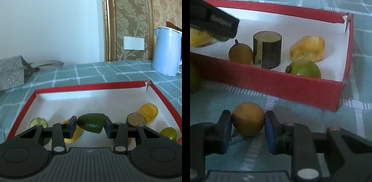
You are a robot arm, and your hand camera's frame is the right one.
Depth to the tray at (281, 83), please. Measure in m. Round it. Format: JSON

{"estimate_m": 0.19}

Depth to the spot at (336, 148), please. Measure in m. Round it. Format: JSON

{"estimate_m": 0.08}

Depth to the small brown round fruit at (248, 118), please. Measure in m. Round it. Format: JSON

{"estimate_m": 0.13}

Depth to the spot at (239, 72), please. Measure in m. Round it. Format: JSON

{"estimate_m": 0.20}

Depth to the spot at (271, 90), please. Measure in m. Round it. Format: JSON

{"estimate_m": 0.20}

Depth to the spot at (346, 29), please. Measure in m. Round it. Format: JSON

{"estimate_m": 0.32}

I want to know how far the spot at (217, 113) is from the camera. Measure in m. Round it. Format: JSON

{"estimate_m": 0.19}

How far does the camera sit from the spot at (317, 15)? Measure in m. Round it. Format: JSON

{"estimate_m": 0.33}

